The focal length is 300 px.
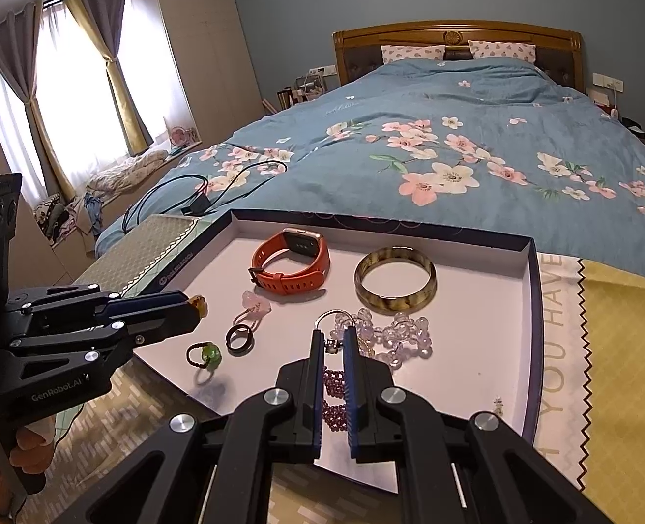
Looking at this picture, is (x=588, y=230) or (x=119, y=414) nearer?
(x=119, y=414)

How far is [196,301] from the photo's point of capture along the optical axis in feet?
0.56

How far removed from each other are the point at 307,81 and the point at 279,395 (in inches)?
107.35

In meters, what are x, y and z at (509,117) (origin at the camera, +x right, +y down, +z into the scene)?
(0.628, -0.494, 0.793)

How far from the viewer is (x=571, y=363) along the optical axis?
0.13 meters

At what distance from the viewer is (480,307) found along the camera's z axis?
0.19 metres

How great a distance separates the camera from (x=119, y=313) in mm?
142

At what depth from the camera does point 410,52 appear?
5.124ft

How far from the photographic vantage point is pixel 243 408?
0.241 feet

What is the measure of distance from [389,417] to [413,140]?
0.62m

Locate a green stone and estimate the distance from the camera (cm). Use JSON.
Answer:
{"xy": [204, 357], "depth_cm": 19.8}

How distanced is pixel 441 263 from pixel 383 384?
164 mm

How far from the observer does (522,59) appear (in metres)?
1.17

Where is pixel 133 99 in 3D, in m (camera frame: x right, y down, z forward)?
(-1.593, -1.363, 1.902)

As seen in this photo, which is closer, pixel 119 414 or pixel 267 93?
pixel 119 414

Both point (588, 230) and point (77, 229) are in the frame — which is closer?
point (588, 230)

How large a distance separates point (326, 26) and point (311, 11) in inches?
7.88

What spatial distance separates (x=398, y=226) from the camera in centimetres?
24.0
